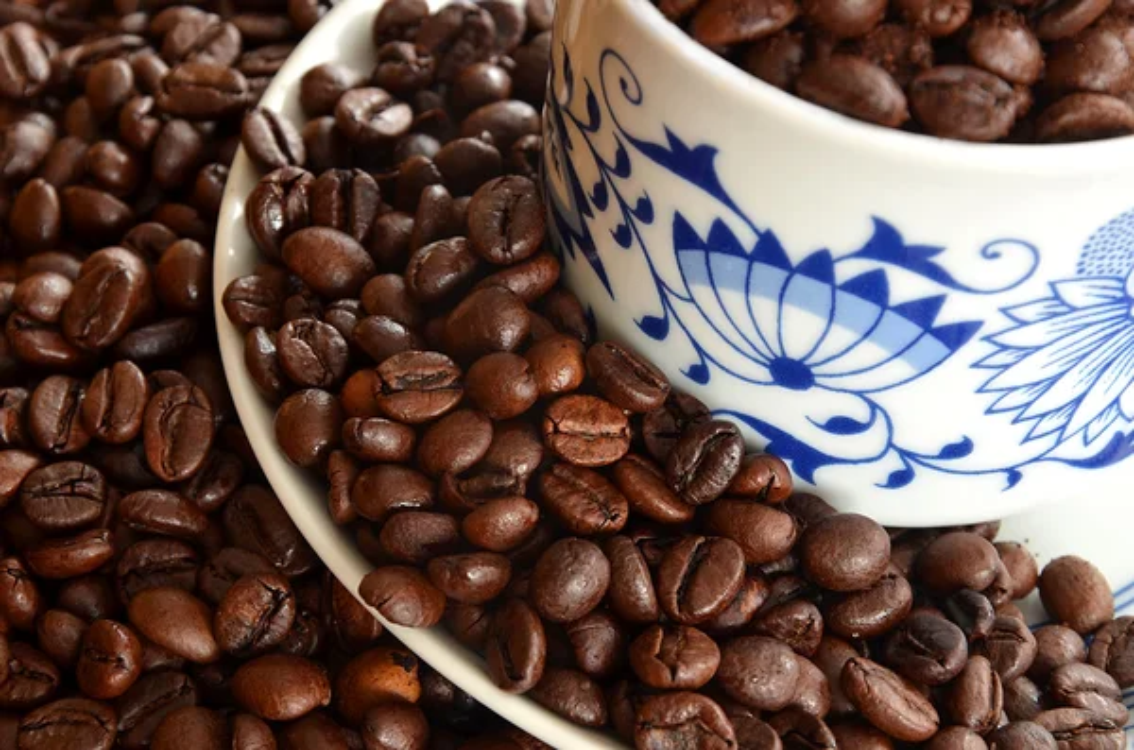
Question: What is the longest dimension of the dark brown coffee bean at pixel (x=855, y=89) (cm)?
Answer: approx. 1.2 cm

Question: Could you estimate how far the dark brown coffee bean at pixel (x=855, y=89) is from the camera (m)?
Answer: approx. 0.188 m

